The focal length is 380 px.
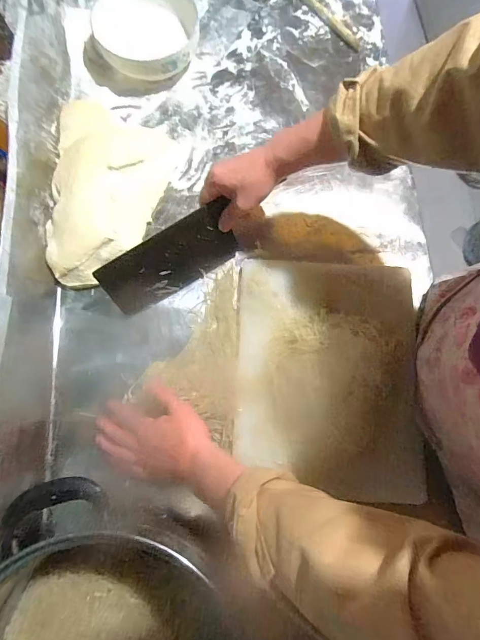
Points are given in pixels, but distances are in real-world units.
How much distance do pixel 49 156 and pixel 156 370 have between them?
0.40 meters

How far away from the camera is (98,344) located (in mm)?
580

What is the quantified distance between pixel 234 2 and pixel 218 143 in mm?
317

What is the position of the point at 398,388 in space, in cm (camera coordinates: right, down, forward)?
(21.6, 9.3, 51.4)

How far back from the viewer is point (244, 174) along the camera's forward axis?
0.50 meters

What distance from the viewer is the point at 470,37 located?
317mm

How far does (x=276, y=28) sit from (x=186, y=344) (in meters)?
0.64

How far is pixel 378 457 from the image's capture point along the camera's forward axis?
1.669 feet

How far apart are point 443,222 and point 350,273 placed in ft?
4.09

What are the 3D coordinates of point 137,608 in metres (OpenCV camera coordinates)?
(-0.125, 0.353, 0.460)

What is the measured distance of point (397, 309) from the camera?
1.891 feet

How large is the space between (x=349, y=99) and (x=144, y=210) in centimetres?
36.2

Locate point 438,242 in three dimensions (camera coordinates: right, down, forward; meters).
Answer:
(0.853, -0.333, 1.617)

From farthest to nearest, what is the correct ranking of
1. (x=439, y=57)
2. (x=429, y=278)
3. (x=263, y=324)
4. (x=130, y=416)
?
(x=429, y=278)
(x=263, y=324)
(x=130, y=416)
(x=439, y=57)

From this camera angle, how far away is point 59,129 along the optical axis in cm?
65.0

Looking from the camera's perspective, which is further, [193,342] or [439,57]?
[193,342]

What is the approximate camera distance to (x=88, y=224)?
585mm

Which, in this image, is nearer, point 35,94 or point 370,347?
point 370,347

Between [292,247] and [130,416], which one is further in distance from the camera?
[292,247]

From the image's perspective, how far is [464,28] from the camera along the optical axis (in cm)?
32.1

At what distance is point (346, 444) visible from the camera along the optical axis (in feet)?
1.69

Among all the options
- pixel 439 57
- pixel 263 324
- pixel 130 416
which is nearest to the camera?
pixel 439 57

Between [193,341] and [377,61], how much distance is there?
2.093ft
